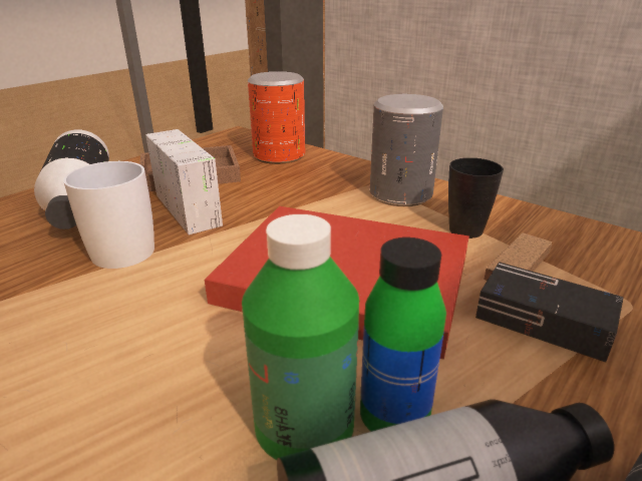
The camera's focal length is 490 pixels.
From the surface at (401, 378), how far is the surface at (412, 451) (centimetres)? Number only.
5.0
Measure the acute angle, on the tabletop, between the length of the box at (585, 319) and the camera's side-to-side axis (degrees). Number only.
33
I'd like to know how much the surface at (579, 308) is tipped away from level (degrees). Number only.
0
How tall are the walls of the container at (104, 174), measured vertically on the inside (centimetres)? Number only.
7.7
